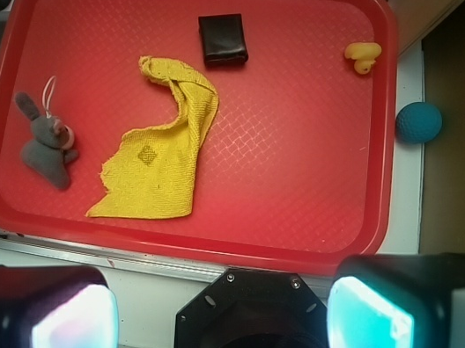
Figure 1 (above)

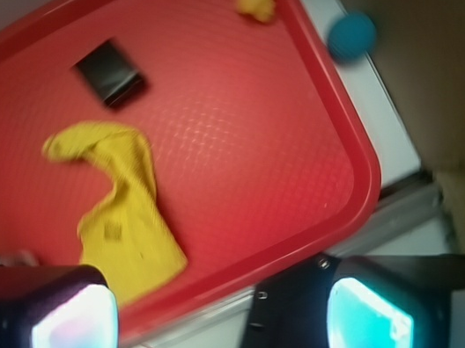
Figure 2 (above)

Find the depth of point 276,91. Depth: 9.9 inches.
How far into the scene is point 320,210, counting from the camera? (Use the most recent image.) About 9.8 inches.
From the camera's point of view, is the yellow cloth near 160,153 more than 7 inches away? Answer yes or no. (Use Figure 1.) yes
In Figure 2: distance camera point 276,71 9.9 inches, roughly.
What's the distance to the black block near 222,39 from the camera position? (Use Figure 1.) 11.0 inches, roughly.
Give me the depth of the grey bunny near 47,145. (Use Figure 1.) The depth is 10.0 inches.
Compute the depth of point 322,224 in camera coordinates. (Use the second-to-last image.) Point 322,224 sits about 10.9 inches away.
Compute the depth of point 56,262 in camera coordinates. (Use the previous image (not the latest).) The camera is 10.4 inches from point 56,262.
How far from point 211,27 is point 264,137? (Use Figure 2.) The distance is about 4.2 inches.
